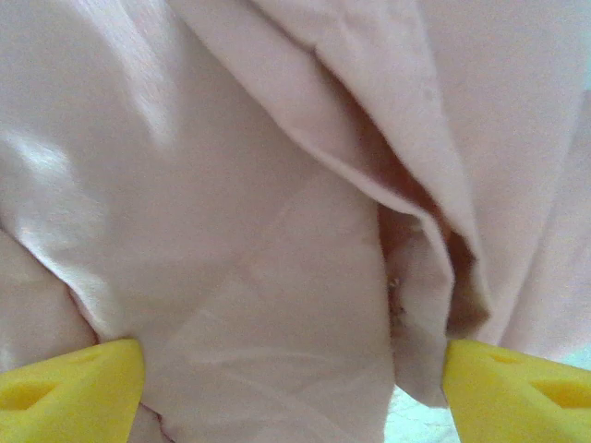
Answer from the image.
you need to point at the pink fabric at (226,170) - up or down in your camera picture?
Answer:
Up.
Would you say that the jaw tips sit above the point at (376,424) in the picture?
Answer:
Yes.
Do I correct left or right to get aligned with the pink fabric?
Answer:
Left.
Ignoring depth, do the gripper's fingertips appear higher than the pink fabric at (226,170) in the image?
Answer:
No.
